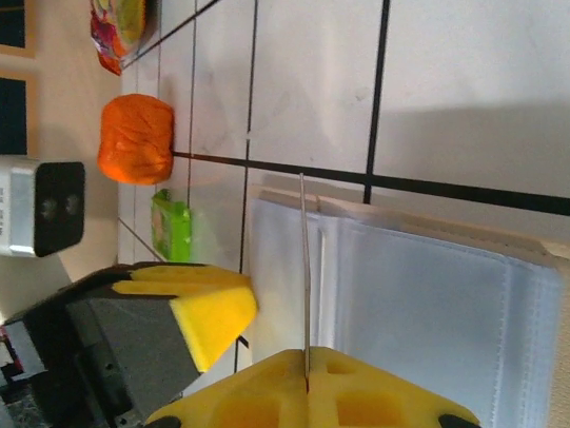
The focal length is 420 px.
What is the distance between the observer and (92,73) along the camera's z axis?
2.026 feet

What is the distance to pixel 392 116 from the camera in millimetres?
135

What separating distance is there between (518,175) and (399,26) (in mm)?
63

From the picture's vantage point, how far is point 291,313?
175mm

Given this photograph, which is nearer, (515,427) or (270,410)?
(270,410)

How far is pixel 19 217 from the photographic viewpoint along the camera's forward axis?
0.553ft

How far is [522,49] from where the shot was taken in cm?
9.8

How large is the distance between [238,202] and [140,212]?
0.263m

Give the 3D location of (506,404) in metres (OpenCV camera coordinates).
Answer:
(0.052, 0.044, 0.094)

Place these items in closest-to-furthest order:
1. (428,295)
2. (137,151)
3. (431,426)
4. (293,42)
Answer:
1. (431,426)
2. (428,295)
3. (293,42)
4. (137,151)

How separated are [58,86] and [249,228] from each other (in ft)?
1.715

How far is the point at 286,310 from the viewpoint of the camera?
17.8 centimetres

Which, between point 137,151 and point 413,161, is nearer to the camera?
point 413,161

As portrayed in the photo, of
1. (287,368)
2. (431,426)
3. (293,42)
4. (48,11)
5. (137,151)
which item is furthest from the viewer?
(48,11)

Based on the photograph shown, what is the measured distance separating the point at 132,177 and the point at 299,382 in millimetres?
305

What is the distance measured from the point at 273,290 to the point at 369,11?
119mm

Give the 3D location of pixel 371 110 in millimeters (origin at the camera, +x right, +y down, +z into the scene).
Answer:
(30, -36, 143)

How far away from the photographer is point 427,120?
123 mm

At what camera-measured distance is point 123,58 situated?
18.30 inches

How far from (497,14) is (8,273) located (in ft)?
0.672

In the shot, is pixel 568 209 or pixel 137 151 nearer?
pixel 568 209

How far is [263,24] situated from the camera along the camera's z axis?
0.211m

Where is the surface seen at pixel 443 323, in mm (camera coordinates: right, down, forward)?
(42, 29, 109)
